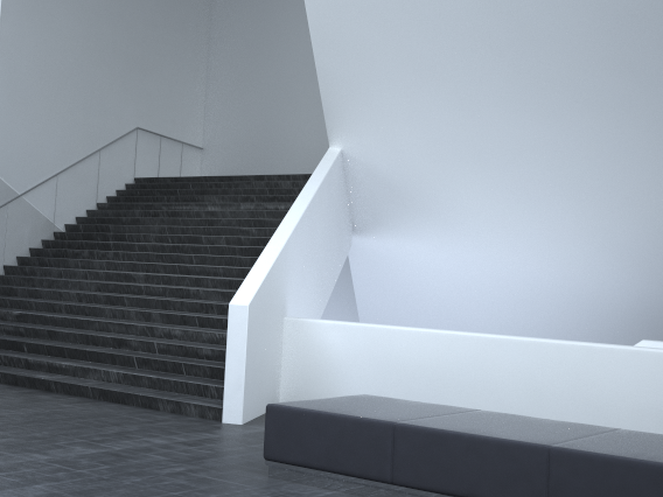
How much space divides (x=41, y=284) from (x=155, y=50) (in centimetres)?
796

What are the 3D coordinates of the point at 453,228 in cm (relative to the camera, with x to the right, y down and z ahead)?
(192, -34, 1667)

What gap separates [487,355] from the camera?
11419 millimetres

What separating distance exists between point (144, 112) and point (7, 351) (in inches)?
367

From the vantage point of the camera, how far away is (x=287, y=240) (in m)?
12.9

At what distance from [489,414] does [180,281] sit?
779 centimetres

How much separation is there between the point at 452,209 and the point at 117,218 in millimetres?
6620

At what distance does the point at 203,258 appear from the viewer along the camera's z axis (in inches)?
636

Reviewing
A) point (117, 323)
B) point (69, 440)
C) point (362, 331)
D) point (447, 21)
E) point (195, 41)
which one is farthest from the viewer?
point (195, 41)

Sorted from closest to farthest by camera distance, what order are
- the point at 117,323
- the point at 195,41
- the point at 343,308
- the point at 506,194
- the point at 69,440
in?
the point at 69,440 < the point at 117,323 < the point at 506,194 < the point at 343,308 < the point at 195,41

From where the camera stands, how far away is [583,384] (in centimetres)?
1083

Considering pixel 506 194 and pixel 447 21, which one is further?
pixel 506 194

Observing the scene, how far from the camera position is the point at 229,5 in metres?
25.1

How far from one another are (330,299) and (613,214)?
9689 mm

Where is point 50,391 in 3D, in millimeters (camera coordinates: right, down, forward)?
(-3476, 1774, 12735)

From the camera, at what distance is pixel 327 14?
14358 millimetres

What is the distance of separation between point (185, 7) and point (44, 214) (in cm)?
750

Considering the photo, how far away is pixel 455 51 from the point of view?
13478 millimetres

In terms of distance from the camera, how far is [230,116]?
81.7ft

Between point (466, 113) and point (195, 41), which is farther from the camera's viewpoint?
point (195, 41)

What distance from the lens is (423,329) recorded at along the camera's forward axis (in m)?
11.9

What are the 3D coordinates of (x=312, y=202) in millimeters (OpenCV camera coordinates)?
(-272, -645, 14467)

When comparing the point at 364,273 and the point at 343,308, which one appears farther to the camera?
the point at 343,308
